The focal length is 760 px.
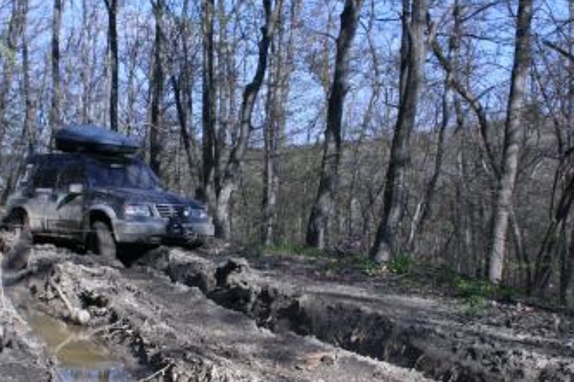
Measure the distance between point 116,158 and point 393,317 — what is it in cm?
694

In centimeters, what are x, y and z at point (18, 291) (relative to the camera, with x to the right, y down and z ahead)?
(-431, 160, 1183)

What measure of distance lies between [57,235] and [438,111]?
2525cm

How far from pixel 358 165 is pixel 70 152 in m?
26.7

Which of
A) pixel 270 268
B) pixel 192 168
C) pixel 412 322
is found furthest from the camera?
pixel 192 168

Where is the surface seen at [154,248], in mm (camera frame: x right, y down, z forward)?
(-2355, 1016, 13306)

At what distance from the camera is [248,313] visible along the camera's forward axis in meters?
10.5

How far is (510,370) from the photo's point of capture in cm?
710

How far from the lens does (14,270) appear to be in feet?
41.6

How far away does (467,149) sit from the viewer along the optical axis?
3600cm

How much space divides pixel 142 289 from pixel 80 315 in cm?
109

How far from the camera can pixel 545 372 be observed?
6.90 m

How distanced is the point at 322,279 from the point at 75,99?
1304 inches

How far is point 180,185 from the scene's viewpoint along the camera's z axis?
149ft

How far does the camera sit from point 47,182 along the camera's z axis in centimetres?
1372

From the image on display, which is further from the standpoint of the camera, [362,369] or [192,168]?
[192,168]

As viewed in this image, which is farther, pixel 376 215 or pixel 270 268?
pixel 376 215

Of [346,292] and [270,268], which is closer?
[346,292]

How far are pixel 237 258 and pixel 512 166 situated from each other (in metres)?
5.59

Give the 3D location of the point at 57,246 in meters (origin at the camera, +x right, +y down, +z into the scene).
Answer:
(-4.37, 1.05, 14.17)

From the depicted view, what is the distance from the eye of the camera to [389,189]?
48.3ft

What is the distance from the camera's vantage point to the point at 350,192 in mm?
40166

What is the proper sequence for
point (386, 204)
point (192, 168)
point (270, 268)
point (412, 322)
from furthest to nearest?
point (192, 168) > point (386, 204) > point (270, 268) > point (412, 322)
